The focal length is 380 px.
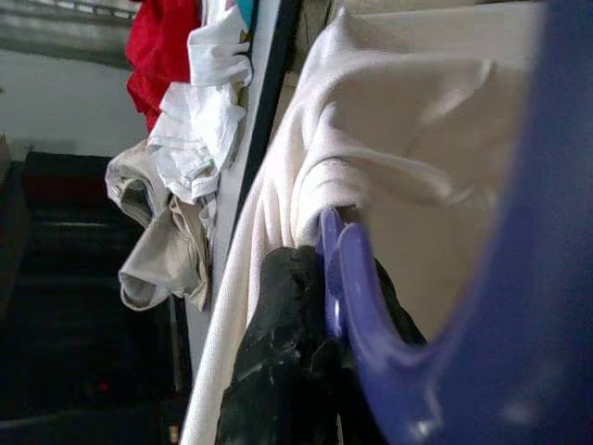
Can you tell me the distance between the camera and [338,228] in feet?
0.27

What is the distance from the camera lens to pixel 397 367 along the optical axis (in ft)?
0.21

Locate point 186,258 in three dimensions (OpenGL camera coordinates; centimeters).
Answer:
(-20.5, -7.5, -69.0)

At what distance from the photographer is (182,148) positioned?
62.4cm

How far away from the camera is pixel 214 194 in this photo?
2.146ft

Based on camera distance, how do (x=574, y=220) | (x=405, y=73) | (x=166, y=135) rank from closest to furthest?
(x=574, y=220), (x=405, y=73), (x=166, y=135)

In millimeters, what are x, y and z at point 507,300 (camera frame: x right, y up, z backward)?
(37, -15, -65)

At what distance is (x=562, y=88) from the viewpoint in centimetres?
9.1

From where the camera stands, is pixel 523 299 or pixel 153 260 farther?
pixel 153 260

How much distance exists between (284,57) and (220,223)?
334mm

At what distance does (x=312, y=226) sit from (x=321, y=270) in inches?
0.69

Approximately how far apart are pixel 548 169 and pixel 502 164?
0.08 metres

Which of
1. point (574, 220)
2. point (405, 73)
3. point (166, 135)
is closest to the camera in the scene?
point (574, 220)

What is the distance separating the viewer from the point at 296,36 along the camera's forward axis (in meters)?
0.39

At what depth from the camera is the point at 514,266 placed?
2.65 inches

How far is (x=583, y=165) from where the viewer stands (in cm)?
6.7

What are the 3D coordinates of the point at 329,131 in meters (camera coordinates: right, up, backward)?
(0.010, 0.026, -0.109)

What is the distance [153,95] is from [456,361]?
631 mm

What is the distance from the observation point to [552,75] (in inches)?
3.84

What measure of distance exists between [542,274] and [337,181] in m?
0.05

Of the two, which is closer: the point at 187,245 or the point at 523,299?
the point at 523,299

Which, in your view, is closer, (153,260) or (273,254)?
(273,254)

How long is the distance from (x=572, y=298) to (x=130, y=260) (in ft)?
2.33
